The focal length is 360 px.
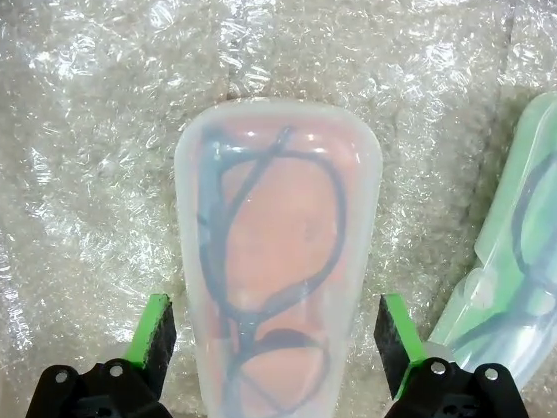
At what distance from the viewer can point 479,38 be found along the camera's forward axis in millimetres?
103

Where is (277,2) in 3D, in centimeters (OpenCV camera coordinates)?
(0.0, -6.5, 10.2)

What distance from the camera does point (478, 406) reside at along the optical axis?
0.078 meters

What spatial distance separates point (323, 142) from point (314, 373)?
0.089 metres

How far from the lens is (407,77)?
111mm

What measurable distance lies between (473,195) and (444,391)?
0.076m

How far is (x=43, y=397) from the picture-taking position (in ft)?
0.238

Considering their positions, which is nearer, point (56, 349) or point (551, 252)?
point (551, 252)

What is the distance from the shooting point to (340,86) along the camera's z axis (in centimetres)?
11.2

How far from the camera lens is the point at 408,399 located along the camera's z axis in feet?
0.261

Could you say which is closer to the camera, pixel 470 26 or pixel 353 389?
pixel 470 26

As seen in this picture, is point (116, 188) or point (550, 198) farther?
point (116, 188)

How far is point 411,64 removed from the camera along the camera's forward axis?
0.357 feet

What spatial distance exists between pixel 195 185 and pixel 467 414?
10.7cm

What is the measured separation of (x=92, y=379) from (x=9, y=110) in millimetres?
109

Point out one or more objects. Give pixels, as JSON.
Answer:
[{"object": "mint green glasses case", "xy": [529, 261]}, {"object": "pale pink glasses case", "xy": [276, 271]}]

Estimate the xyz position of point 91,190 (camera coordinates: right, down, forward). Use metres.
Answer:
(-0.073, -0.008, 0.128)

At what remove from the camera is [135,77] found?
111mm
